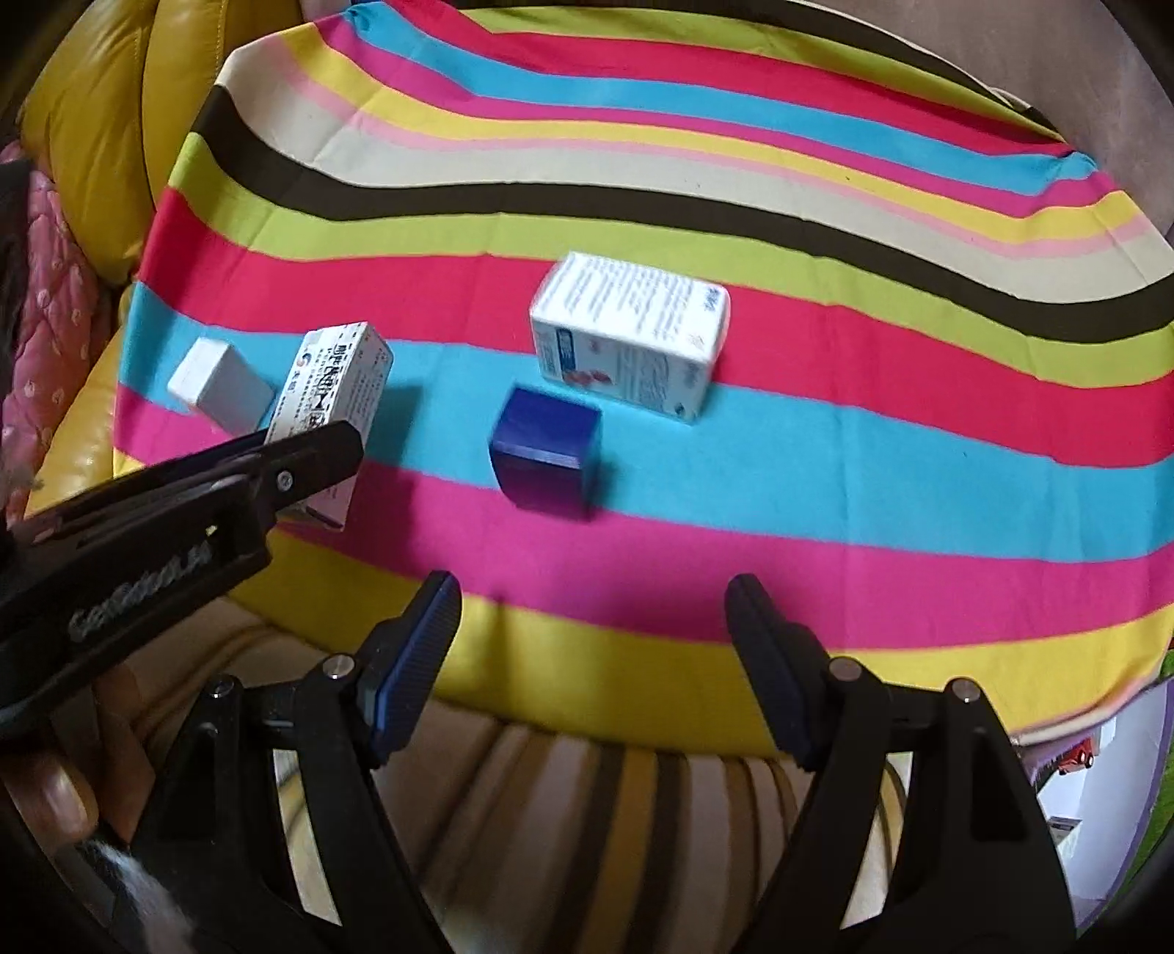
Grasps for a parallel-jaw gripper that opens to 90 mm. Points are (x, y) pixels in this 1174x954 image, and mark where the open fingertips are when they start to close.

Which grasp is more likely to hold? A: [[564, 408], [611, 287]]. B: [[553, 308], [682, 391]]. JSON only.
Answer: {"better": "A", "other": "finger_hits_object"}

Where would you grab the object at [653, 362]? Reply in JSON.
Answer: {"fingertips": [[521, 353], [724, 408]]}

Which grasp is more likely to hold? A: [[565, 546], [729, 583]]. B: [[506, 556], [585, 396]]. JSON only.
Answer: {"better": "B", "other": "slips"}

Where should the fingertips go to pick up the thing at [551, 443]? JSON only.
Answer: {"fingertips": [[540, 383], [575, 573]]}

